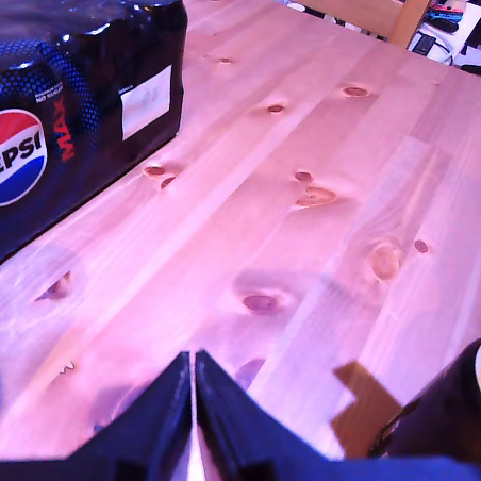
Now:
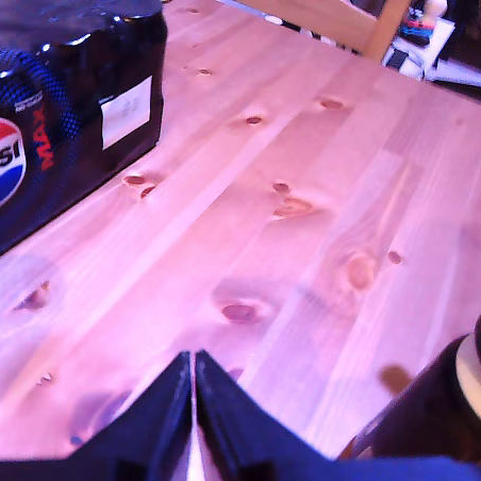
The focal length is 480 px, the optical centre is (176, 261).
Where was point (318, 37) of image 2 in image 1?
[342, 24]
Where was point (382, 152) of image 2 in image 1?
[408, 140]
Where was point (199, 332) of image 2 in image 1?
[220, 323]
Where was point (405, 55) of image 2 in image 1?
[433, 40]
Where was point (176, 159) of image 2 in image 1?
[196, 149]
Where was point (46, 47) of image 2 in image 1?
[66, 37]
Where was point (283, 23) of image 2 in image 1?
[306, 10]
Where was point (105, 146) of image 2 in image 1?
[125, 136]
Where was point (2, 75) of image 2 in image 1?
[23, 66]
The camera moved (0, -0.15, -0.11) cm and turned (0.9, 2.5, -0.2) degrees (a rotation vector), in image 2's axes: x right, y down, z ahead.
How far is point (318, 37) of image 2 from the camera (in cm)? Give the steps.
Match in image 1: (342, 24)
Lens distortion: small
Without the rotation = (342, 24) rotated by (-0.9, -2.5, 0.2) degrees = (319, 37)
Shift in x = 319 - 318 = 1 px, too small to triangulate
Estimated depth ≈ 72.8 cm
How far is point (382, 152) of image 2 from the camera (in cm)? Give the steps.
Match in image 1: (408, 140)
Lens distortion: small
Without the rotation = (408, 140) rotated by (-0.9, -2.5, 0.2) degrees = (382, 151)
Shift in y = 151 - 152 = -1 px, too small to triangulate
Estimated depth ≈ 48.9 cm
